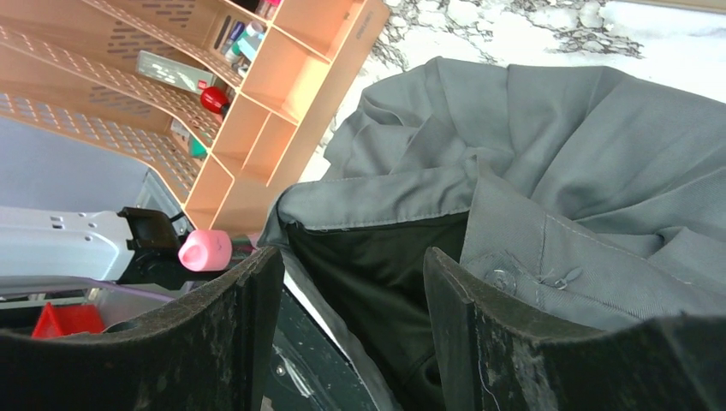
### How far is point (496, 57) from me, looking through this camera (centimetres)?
34.5 centimetres

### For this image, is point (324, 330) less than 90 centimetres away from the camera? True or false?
true

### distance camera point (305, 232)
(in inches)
12.6 inches

